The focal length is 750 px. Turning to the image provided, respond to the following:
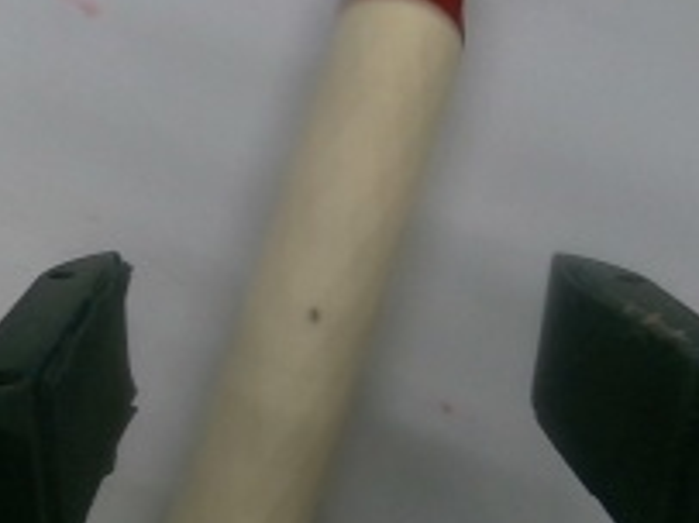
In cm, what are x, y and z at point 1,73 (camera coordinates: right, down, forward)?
(-6.8, -3.7, 14.1)

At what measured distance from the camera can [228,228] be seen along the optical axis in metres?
0.14

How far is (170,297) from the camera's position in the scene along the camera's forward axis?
5.25 inches

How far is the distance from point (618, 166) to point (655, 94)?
0.02m

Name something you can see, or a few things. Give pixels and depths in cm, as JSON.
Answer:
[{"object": "brush handle", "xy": [321, 338], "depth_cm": 12.1}]

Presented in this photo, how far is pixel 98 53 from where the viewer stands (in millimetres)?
146

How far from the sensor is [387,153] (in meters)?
0.13

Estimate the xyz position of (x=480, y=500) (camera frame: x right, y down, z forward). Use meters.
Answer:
(0.022, 0.042, 0.132)

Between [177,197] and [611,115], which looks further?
[611,115]

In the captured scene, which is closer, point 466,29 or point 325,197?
point 325,197

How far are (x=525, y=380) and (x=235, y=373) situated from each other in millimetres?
54

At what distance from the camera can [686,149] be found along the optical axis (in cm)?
16.2

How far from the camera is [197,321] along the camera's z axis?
13.3 centimetres

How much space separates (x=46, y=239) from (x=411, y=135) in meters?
0.07

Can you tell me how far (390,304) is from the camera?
0.14 m

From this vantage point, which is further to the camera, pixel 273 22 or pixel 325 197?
pixel 273 22

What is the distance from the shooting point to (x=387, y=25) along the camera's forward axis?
5.32 inches
